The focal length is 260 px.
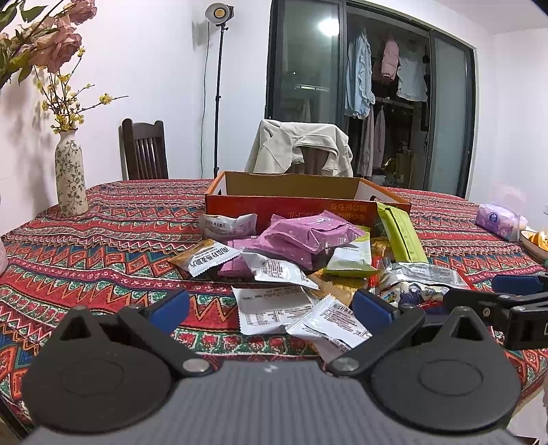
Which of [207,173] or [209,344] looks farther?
[207,173]

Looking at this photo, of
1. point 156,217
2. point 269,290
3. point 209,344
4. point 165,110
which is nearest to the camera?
point 209,344

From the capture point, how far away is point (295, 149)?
1313 millimetres

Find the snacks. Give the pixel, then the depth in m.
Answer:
[308, 253], 0.278 m

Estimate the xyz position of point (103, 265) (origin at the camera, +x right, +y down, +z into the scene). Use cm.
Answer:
(-21.4, 4.8, 27.4)

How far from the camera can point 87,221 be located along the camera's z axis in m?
0.41

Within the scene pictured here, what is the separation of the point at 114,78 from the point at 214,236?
825mm

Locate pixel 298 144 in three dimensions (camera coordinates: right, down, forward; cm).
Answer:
(14.4, -43.7, 129.8)

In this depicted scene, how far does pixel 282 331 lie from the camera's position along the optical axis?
0.20m

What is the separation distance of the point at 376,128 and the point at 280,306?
3.47 m

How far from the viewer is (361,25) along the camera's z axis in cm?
203.3

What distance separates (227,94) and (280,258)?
73.13 inches

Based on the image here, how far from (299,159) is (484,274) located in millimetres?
1138

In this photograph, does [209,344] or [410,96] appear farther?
[410,96]

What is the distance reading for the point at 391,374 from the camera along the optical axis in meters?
0.05

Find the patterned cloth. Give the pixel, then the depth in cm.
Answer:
[103, 246], 31.8 cm

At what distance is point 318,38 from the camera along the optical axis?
5.908 feet

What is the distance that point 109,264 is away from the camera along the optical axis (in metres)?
0.28

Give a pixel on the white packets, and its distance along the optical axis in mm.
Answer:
(274, 306), 223 mm

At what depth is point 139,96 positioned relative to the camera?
904 mm
